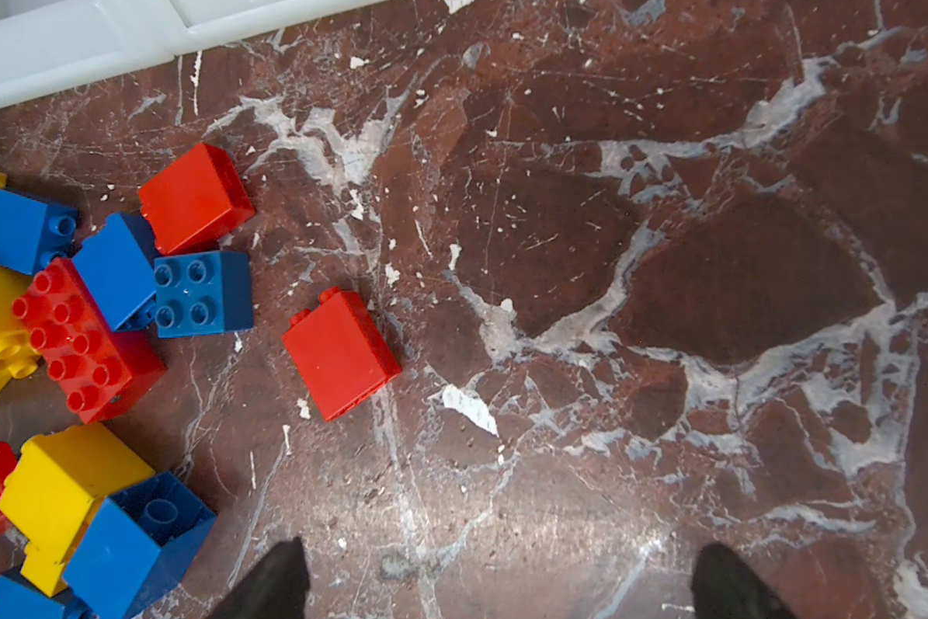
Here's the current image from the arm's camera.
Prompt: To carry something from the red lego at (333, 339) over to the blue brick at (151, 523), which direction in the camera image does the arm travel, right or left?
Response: left

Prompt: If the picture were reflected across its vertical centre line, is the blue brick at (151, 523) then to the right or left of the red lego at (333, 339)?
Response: right

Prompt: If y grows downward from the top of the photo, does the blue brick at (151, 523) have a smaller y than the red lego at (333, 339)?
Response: no

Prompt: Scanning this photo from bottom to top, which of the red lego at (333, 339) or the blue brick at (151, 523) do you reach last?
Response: the red lego

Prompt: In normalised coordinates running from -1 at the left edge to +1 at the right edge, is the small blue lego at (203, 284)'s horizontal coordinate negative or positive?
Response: negative

